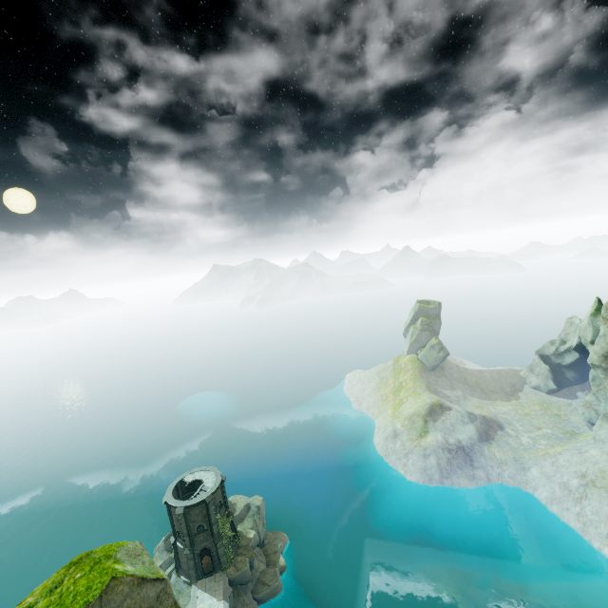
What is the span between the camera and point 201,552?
121ft

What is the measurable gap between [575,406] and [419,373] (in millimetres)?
30421

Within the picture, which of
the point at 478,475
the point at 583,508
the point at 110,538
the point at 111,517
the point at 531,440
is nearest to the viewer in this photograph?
the point at 583,508

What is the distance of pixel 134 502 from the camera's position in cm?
7338

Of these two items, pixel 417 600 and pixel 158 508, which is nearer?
pixel 417 600

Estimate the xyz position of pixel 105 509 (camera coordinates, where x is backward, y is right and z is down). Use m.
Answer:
(-69.56, -45.32, 47.06)

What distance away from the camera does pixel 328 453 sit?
7281 centimetres

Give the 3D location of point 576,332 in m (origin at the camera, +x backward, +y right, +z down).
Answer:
(-67.25, 60.21, 6.41)

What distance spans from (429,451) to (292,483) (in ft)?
106

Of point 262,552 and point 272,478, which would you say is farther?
point 272,478

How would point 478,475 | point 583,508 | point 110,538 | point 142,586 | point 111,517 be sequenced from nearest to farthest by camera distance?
point 142,586
point 583,508
point 478,475
point 110,538
point 111,517

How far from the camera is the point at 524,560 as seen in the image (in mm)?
40594

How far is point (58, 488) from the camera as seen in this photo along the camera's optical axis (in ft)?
255

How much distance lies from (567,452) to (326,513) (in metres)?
42.3

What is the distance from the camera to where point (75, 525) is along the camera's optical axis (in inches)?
2640

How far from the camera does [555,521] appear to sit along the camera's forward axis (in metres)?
43.7

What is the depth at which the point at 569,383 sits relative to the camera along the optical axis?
2601 inches

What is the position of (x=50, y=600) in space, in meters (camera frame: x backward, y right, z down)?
(-4.49, -3.74, 4.39)

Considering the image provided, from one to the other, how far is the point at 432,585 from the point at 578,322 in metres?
61.1

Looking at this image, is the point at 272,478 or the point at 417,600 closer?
the point at 417,600

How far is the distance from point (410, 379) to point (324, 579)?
43.6 metres

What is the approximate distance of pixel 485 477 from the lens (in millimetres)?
52000

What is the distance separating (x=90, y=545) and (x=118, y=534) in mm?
4851
